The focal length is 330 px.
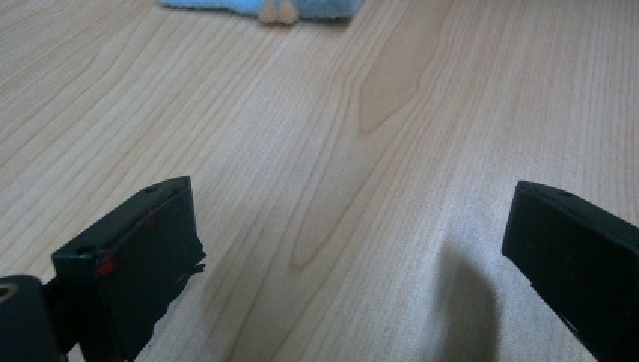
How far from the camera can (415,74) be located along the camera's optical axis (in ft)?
0.473

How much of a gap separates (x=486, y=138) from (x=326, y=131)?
0.063 meters

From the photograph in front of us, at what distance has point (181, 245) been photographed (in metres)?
0.082

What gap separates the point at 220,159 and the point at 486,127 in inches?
4.13

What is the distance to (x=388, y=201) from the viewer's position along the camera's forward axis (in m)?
0.115

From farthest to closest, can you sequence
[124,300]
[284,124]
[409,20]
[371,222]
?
1. [409,20]
2. [284,124]
3. [371,222]
4. [124,300]

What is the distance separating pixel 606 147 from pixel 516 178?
0.137ft

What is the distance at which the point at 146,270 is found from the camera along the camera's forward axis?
0.225 ft

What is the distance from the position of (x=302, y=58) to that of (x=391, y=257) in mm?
97

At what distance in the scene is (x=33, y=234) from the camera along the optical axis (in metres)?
0.110

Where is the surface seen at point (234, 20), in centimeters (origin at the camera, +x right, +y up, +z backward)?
(-4.3, 8.0, -16.3)

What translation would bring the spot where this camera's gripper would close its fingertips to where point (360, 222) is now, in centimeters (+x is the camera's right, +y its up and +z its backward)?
(0.4, -0.6, 0.2)

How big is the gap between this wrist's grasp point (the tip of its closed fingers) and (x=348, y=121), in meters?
0.037

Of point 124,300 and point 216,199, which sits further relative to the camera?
point 216,199

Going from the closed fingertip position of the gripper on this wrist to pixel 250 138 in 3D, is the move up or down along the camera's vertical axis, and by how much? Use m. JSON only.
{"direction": "up", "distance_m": 0.024}

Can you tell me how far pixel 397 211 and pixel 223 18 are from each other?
0.422 ft

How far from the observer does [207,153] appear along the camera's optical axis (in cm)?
12.5

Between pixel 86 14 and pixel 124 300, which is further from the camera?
pixel 86 14

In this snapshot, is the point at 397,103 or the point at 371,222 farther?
the point at 397,103

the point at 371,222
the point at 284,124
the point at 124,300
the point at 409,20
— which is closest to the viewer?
the point at 124,300

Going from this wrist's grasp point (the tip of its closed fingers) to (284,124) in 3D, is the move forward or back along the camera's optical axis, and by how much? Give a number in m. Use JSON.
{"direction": "forward", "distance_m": 0.018}

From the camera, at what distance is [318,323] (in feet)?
0.315

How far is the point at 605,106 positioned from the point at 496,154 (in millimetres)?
57

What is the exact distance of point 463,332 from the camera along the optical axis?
95mm

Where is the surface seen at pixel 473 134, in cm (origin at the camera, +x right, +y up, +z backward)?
(6.1, 1.8, -12.8)

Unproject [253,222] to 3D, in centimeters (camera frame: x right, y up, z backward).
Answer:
(-2.2, -1.4, -11.1)

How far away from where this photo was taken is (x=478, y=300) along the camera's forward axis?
99 mm
